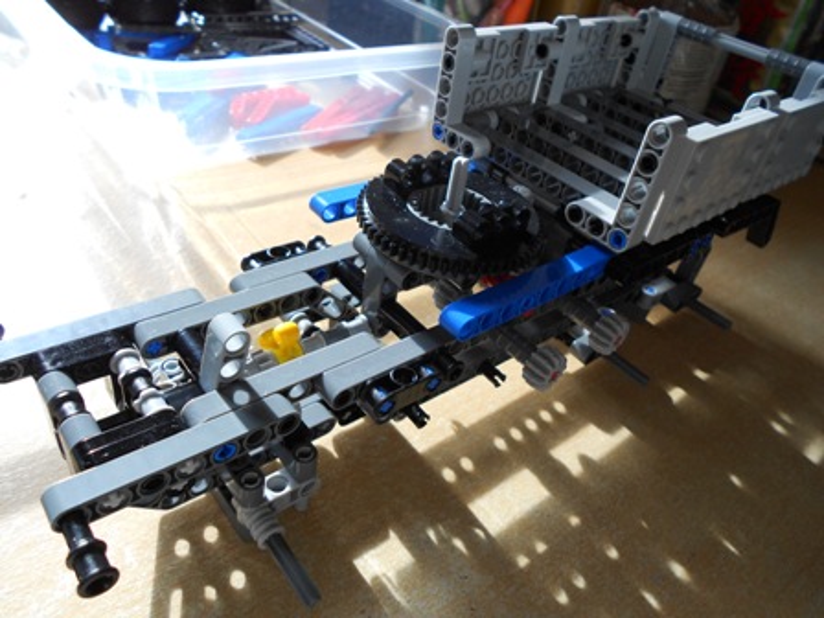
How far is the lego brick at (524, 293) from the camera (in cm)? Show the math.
Edge pixels: (443, 328), (611, 257)
Actual size ≈ 5.4 cm
Size in the image = √((611 − 443)² + (328 − 257)²) = 182 px
Focal length ≈ 620 px
Depth = focal length × actual size ÷ size in the image = 620 × 5.4 ÷ 182 = 18.4 cm
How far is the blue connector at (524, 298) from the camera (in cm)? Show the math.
Edge pixels: (442, 328), (611, 255)
Actual size ≈ 5.4 cm
Size in the image = √((611 − 442)² + (328 − 255)²) = 184 px
Depth = focal length × actual size ÷ size in the image = 620 × 5.4 ÷ 184 = 18.2 cm
